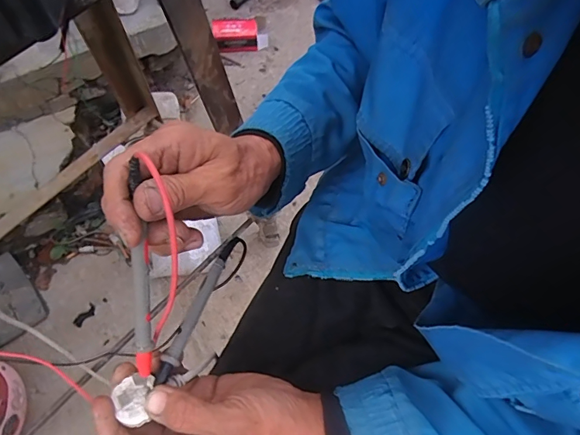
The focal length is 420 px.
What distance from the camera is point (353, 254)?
0.429m

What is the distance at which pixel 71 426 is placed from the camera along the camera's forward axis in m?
0.912

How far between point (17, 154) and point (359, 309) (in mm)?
1006

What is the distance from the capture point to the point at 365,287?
1.376 ft

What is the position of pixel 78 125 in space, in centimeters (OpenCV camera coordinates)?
(-58.9, -25.5, 114.5)

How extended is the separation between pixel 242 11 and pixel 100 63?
0.865 metres

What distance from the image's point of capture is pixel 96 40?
2.678 ft

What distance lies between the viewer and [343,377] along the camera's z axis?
0.391 m

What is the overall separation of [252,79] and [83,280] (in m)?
0.810

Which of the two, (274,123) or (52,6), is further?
(52,6)

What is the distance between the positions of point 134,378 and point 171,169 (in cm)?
15.4

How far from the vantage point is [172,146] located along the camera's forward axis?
0.874ft

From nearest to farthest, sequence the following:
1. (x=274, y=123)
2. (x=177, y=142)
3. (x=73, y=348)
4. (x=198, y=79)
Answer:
(x=177, y=142), (x=274, y=123), (x=198, y=79), (x=73, y=348)

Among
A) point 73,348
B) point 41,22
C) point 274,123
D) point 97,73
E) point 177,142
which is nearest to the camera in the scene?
point 177,142

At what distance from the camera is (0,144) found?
1.052 metres

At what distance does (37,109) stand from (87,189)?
26.4 centimetres

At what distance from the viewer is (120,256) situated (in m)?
1.058

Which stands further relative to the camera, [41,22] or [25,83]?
[25,83]

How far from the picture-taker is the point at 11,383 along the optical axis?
79.3 cm

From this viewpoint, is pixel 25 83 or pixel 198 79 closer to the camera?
pixel 198 79

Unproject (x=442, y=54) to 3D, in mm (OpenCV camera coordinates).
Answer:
(91, -99, 266)

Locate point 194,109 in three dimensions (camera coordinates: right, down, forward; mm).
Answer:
(-297, -336, 1306)

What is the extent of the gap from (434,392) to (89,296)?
2.977 feet
